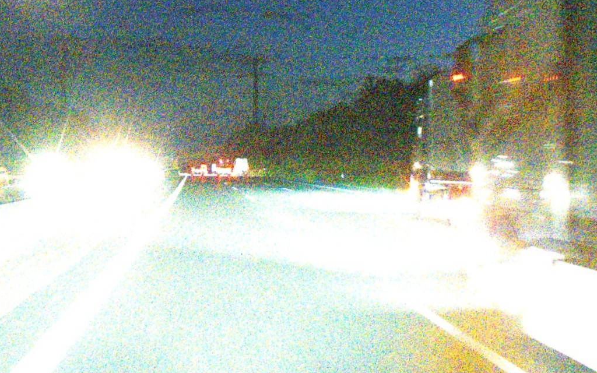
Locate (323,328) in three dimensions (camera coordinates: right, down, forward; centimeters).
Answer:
(22, 126, 885)

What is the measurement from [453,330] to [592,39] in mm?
3057

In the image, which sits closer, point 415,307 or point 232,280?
point 415,307

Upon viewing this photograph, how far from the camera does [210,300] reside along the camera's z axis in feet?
34.8

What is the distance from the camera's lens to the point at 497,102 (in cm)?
854

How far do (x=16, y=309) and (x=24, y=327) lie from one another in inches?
46.8

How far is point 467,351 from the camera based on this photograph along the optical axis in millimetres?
7952

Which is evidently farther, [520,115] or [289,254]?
[289,254]

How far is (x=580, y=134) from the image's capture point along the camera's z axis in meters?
7.18

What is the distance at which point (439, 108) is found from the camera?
26310 mm

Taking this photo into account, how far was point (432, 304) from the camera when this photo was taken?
10.6 m

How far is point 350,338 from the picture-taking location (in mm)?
8425

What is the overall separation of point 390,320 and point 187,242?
370 inches

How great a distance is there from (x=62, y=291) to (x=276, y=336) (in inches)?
142

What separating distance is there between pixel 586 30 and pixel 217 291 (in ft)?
18.7

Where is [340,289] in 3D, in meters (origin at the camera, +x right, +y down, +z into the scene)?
(0.50, 1.21, 11.67)

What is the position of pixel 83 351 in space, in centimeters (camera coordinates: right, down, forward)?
(-175, 127, 755)

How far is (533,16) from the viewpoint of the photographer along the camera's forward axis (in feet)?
27.4

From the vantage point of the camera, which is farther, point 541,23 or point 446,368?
point 541,23

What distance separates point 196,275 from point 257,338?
4771 mm

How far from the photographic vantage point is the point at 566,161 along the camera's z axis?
7441 mm

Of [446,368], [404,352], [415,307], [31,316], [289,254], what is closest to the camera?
[446,368]

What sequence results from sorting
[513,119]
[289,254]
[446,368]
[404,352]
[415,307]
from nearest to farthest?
[446,368] < [404,352] < [513,119] < [415,307] < [289,254]
